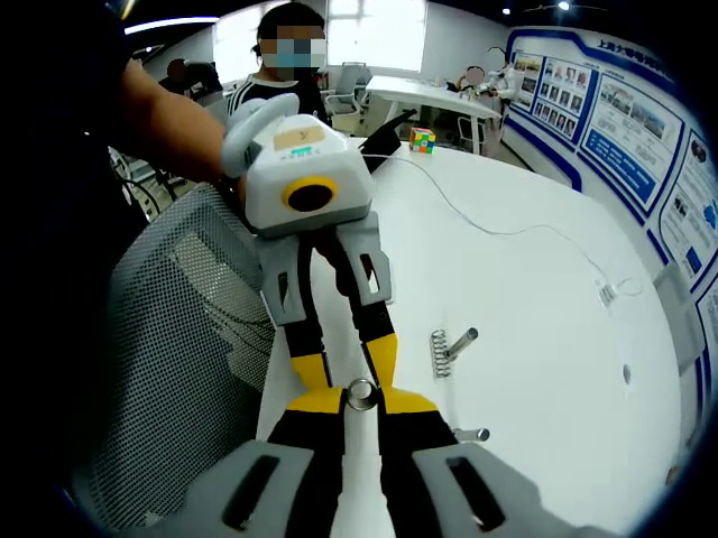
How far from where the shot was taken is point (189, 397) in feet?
0.490

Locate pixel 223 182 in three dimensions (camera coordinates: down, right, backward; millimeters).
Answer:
(-96, -142, -197)

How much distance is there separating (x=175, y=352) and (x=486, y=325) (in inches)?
13.12

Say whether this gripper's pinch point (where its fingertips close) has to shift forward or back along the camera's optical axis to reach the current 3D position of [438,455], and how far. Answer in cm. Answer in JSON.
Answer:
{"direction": "back", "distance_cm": 7.7}

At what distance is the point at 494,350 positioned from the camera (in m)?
0.241

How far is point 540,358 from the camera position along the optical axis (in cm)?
23.1

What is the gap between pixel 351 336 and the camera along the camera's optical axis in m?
0.248

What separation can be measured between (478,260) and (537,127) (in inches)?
136.52

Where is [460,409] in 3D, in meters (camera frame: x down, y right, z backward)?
(0.136, 0.099, -0.200)

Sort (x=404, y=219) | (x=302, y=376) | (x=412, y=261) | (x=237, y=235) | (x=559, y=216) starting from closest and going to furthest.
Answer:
(x=302, y=376) < (x=237, y=235) < (x=412, y=261) < (x=404, y=219) < (x=559, y=216)

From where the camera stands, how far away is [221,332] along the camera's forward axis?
0.204m

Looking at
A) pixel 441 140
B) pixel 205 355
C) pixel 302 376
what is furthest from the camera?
pixel 441 140

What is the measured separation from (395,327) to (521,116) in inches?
160.00

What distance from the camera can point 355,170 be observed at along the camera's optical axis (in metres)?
0.106

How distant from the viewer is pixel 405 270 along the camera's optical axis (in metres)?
0.307

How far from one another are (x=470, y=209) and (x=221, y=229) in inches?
16.20

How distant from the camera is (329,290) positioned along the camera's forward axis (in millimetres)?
283

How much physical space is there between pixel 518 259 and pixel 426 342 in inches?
9.16

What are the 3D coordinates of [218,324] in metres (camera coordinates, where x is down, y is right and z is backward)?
(0.048, -0.145, -0.201)

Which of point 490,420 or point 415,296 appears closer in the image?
point 490,420

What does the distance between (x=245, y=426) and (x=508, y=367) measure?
1.026 feet

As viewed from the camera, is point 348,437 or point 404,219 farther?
point 404,219

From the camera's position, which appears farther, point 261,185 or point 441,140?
point 441,140

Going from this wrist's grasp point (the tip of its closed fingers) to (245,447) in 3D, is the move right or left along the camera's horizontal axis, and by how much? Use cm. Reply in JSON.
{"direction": "left", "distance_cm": 3.7}

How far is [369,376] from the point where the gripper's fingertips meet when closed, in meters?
0.105

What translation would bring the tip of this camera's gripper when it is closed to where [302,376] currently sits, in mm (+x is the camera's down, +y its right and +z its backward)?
(2, -43, -12)

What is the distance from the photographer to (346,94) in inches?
73.75
